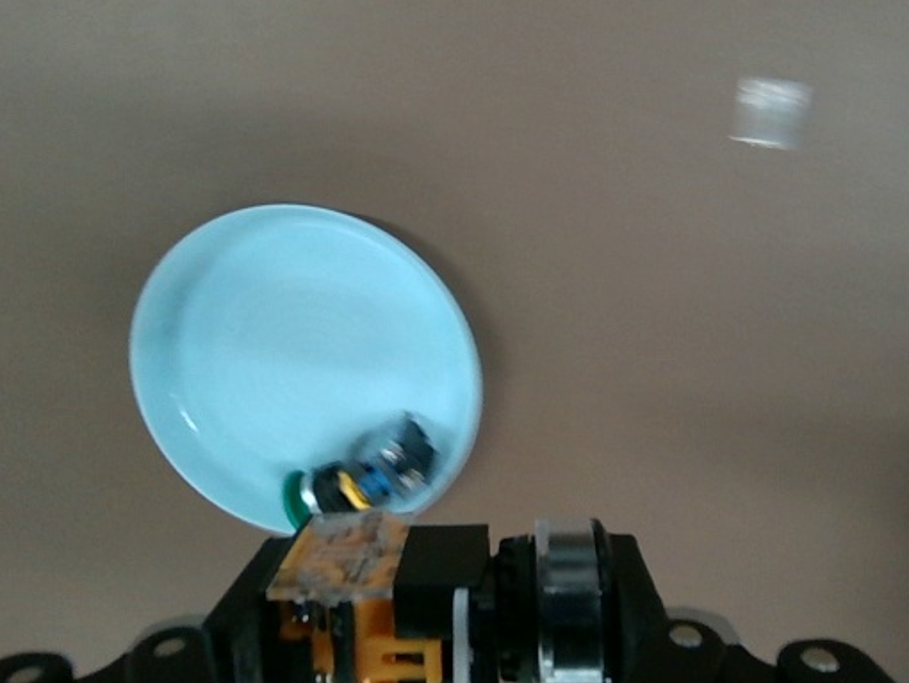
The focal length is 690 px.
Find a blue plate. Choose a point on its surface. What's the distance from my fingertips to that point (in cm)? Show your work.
Where the fingertips would meet: at (452, 563), depth ~ 16.4 cm
Blue plate: at (294, 329), depth ~ 37.0 cm
Ahead = object depth - fingertip depth = 37.0 - 16.4 = 20.6 cm
Right of the fingertips ~ -9.7 cm
Down from the fingertips ~ -4.8 cm
Distance = sqrt(ahead**2 + right**2 + down**2) = sqrt(20.6**2 + (-9.7)**2 + (-4.8)**2) = 23.3 cm
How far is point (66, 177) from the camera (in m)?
0.361
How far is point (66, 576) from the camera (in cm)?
42.7
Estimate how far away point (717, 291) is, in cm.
34.8
